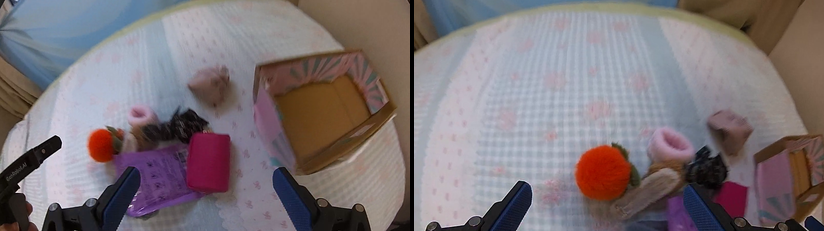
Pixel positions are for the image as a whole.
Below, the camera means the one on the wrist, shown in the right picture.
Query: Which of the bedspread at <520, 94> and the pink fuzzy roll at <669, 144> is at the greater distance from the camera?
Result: The bedspread
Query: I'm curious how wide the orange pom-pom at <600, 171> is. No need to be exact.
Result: 3in
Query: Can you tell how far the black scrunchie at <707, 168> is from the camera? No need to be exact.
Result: 10in
